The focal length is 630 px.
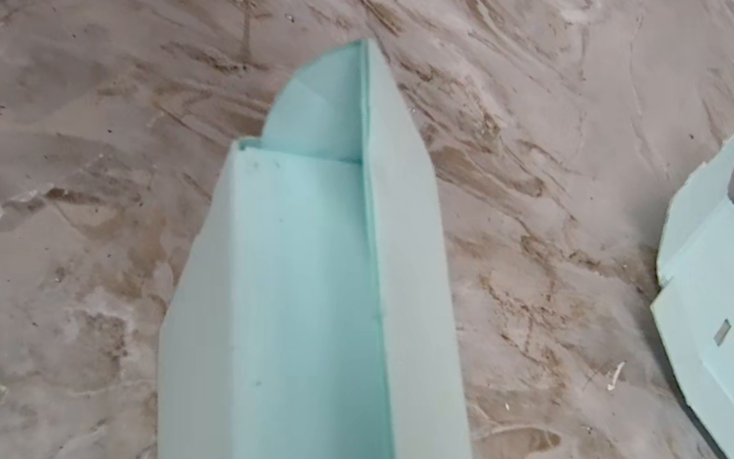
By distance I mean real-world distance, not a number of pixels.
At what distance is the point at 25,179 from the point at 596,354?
0.23 metres

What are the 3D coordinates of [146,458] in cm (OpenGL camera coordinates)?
(-6.5, -6.3, -17.9)

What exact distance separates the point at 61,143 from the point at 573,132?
246 mm

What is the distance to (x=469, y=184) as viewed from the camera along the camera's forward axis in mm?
290

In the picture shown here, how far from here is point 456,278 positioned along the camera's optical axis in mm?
262

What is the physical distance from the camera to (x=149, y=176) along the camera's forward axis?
22.1cm

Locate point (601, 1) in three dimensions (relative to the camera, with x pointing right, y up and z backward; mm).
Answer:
(145, 130, -413)

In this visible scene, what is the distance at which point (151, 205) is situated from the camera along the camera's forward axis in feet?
0.71

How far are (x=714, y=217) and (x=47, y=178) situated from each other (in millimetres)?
337

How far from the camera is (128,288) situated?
201 millimetres

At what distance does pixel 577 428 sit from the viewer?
0.838 ft

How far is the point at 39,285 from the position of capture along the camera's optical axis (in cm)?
18.9

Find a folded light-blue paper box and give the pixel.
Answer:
[322,379]

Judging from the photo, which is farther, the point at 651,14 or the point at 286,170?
the point at 651,14

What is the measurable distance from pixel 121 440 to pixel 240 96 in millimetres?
131

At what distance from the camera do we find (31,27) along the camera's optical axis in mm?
227

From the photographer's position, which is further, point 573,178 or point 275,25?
point 573,178

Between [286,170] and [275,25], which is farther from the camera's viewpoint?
[275,25]
